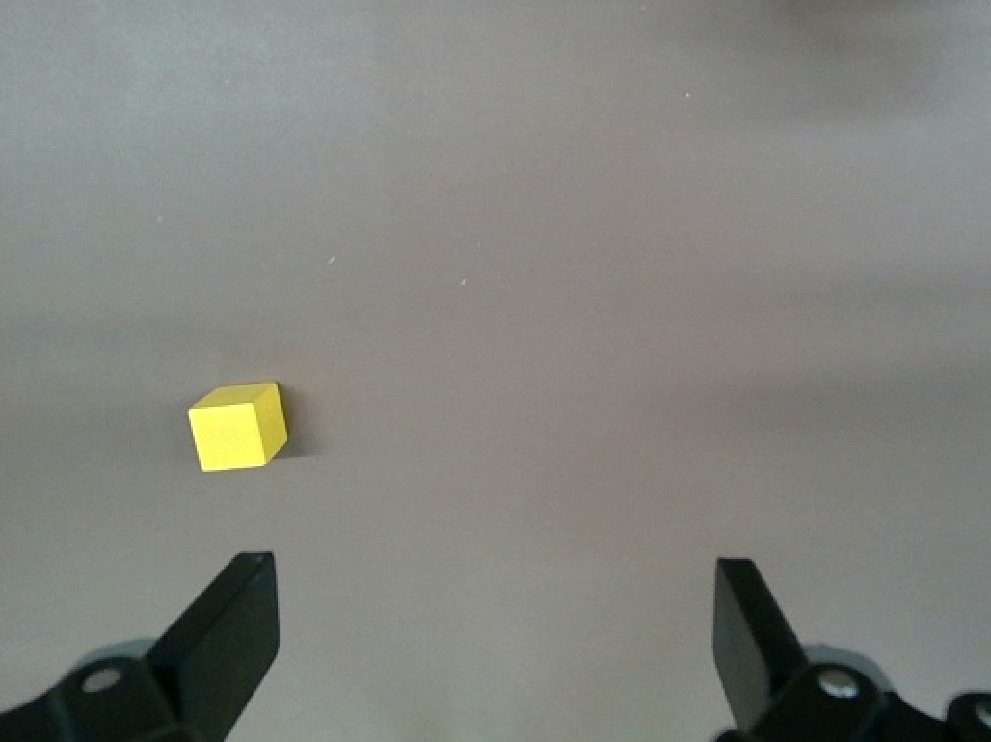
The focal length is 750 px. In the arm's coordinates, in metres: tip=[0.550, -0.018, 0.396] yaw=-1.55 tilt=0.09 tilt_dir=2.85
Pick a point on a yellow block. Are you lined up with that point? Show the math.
Yellow block: at (236, 428)
Going straight down, the gripper lands at: (546, 280)
Error right in the image ≈ -0.223 m
Error up in the image ≈ -0.099 m
Image right, in the arm's axes = (cos(yaw), sin(yaw)) = (cos(-1.55), sin(-1.55)) = (0.021, -1.000)
Image up, in the arm's axes = (-sin(yaw), cos(yaw)) = (1.000, 0.021)
Move = error right · image right + error up · image up = -0.223 · (0.021, -1.000) + (-0.099) · (1.000, 0.021) = (-0.104, 0.221) m
New position = tip + move = (0.550, -0.018) + (-0.104, 0.221) = (0.446, 0.203) m
Distance to move = √((-0.104)² + 0.221²) = 0.244 m
Lined up (within 0.02 m)? 0.244 ≥ 0.02, so no
